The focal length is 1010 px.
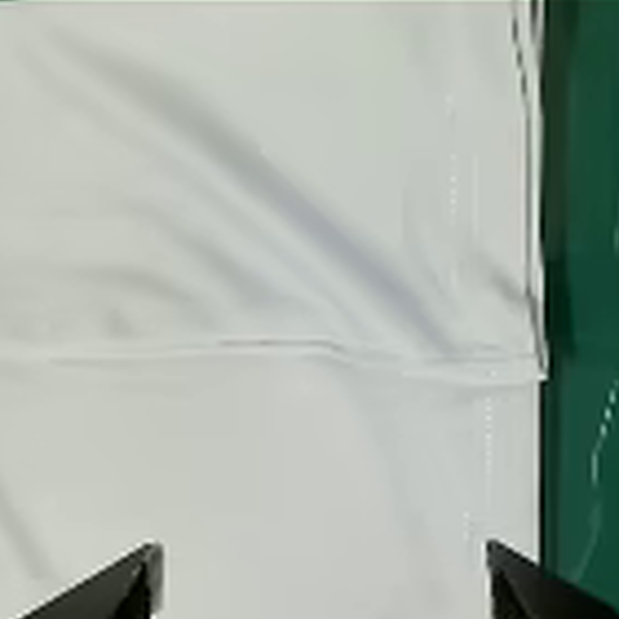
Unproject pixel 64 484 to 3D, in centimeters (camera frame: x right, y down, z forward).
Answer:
(-8.9, 6.3, 36.2)

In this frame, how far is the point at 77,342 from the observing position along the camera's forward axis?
35.0cm

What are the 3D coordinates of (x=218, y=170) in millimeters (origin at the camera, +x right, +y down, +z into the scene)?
(-29, -44, 328)

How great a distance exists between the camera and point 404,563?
13.20 inches

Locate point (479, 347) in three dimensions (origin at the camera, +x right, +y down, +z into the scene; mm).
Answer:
(53, 12, 318)

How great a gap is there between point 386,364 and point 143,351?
0.084 meters

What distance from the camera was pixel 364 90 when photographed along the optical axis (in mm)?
312

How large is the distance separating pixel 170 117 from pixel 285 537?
144mm

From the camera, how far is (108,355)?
0.348m

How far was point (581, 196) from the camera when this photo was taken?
0.305m

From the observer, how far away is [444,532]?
0.331 m

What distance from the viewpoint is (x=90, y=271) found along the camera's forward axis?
34.4 cm

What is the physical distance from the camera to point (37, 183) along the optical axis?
1.121 feet

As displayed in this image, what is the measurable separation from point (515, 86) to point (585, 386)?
0.301ft

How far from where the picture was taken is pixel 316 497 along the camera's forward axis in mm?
339

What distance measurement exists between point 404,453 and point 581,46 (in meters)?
0.131

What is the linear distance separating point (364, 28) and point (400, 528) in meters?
0.157

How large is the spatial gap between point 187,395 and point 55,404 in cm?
5.1
